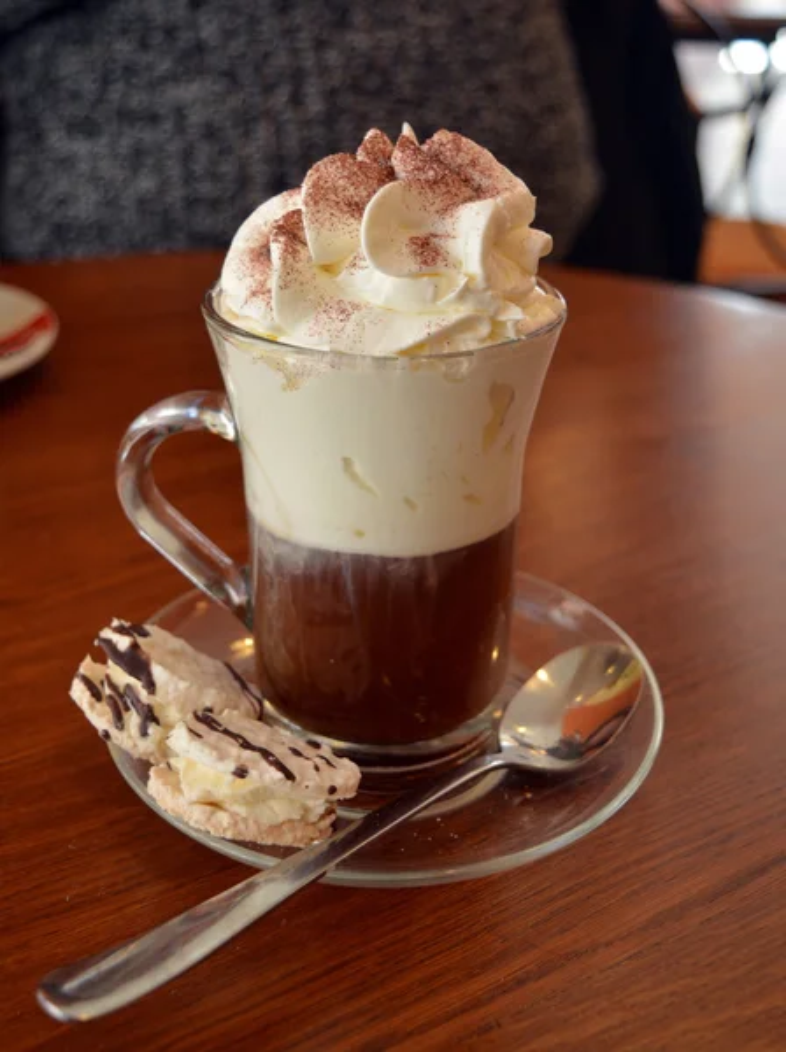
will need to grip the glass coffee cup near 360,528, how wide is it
roughly 8.2 centimetres

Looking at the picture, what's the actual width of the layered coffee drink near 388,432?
roughly 6.7 centimetres

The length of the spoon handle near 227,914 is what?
roughly 10.3 centimetres

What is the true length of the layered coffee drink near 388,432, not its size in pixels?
roughly 14.2 centimetres

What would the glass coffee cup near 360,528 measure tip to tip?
roughly 12.1 centimetres

